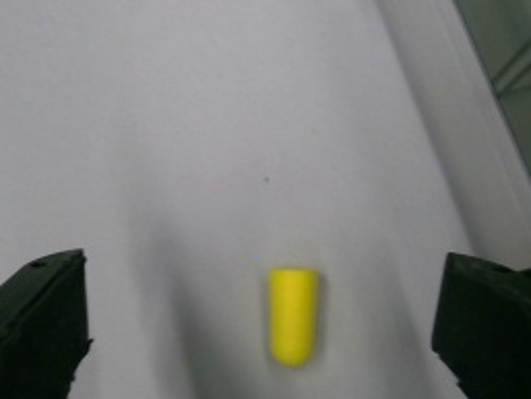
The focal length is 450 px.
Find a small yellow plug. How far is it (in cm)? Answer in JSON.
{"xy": [294, 315], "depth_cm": 11.0}
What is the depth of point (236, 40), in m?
0.13
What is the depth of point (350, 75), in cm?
12.6
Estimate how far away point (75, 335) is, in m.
0.09
